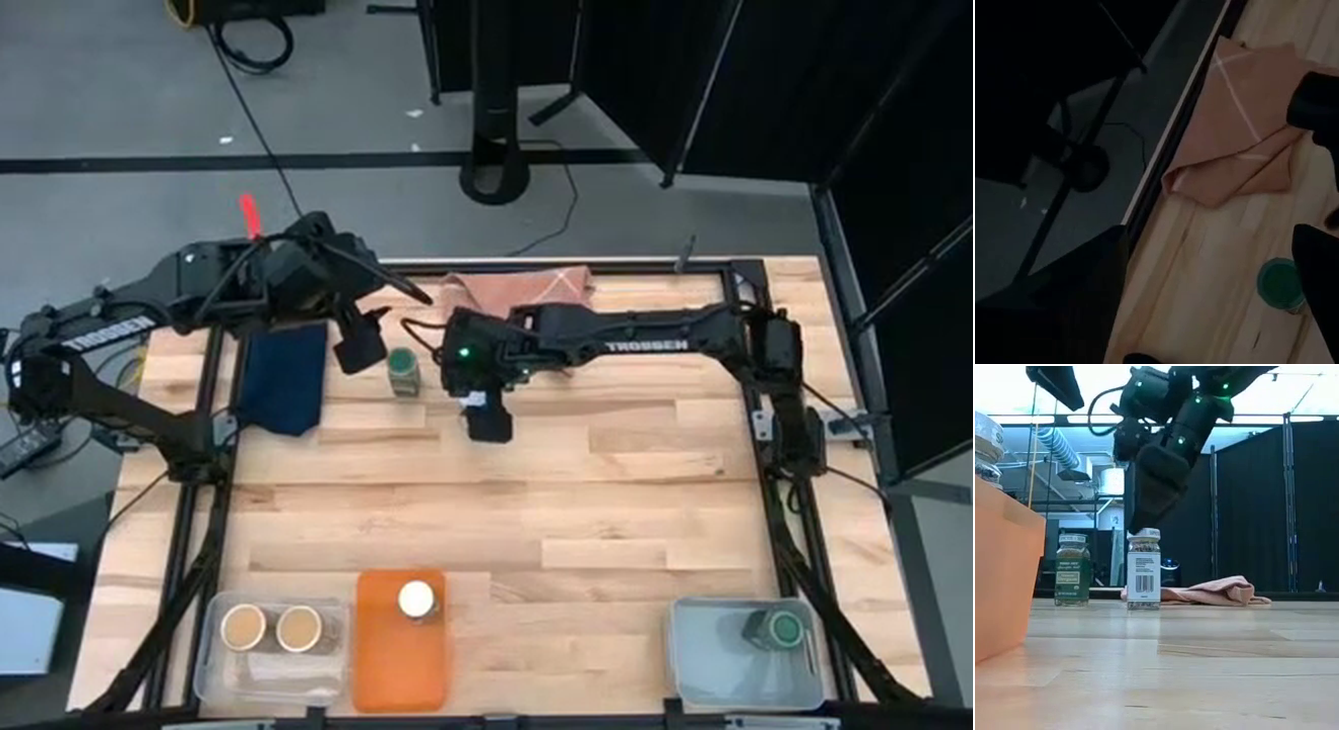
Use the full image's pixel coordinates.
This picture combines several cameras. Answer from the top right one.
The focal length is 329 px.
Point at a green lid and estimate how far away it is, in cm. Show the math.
Position in the image: (1281, 286)
Edges: (1272, 259), (1285, 310)
Span in pixels = √((1285 - 1272)² + (310 - 259)²) = 53 px
Real span ≈ 4.5 cm
Distance from the camera = focal length × real span / span in pixels = 329 × 4.5 / 53 = 27.9 cm
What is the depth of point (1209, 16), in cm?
173.6
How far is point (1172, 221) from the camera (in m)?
0.474
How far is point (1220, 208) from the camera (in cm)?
45.2
